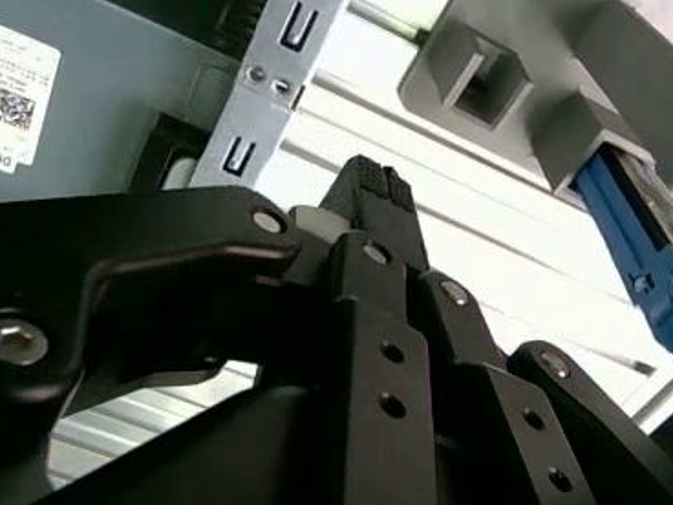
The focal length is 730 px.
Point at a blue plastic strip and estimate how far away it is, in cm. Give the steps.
Pixel: (648, 268)
Endpoints: (618, 270), (669, 245)
Span in pixels = sqrt((669 - 618)^2 + (270 - 245)^2) = 57 px
Real span: about 2.1 cm
Depth = focal length * real span / span in pixels = 730 * 2.1 / 57 = 26.9 cm
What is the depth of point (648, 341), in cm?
44.8
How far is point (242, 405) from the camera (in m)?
0.085
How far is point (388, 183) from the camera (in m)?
0.158
